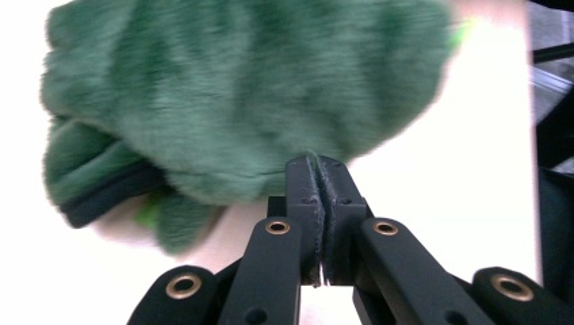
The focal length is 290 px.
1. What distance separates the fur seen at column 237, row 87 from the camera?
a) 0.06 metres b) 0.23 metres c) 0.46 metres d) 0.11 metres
d
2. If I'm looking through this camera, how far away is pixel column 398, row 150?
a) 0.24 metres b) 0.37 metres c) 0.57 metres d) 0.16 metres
d
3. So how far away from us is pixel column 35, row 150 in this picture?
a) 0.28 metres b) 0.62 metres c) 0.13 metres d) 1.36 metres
c
